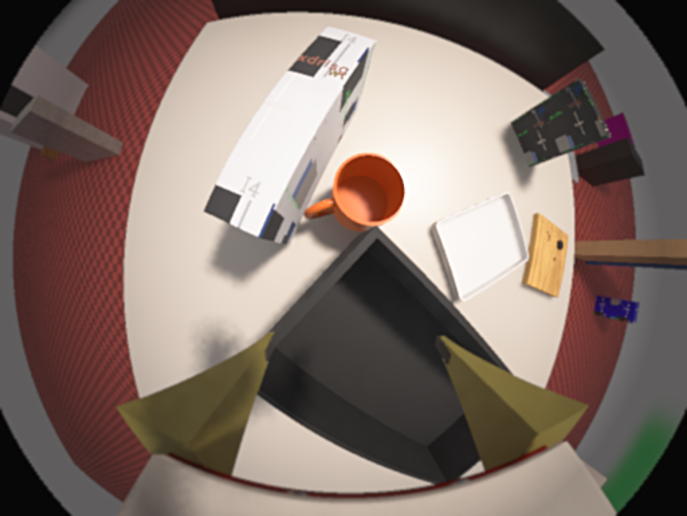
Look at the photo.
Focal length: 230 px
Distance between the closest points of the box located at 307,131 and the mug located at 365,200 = 6 mm
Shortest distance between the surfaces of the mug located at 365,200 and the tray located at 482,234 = 68 mm
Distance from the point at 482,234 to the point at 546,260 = 173 mm
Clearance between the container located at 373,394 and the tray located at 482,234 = 37 mm
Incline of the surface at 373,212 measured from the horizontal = 1°
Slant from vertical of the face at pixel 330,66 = 90°
